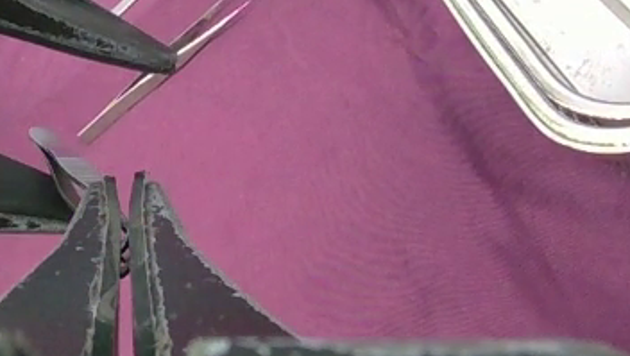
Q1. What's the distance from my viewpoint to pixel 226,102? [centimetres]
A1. 39.0 centimetres

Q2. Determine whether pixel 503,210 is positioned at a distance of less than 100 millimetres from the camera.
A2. no

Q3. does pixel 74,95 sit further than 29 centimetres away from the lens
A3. yes

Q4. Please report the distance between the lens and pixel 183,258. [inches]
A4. 4.0 inches

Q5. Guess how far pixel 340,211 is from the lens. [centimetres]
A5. 32.6 centimetres

